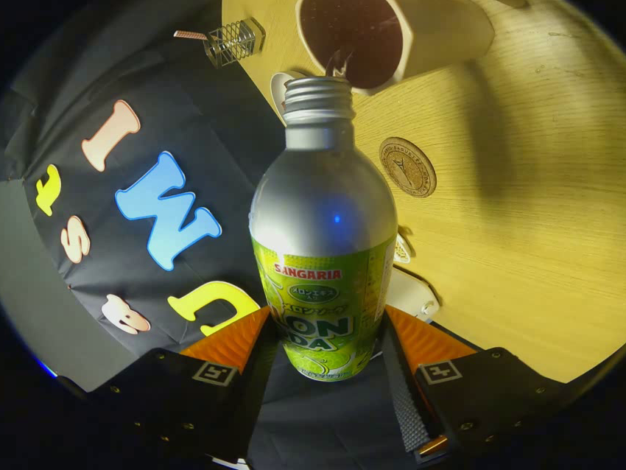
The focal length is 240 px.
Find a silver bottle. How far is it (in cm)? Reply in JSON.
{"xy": [322, 219], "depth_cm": 8.0}
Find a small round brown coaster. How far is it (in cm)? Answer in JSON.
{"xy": [407, 166], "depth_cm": 31.7}
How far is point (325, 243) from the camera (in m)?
0.081
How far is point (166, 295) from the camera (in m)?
0.674
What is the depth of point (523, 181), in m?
0.177
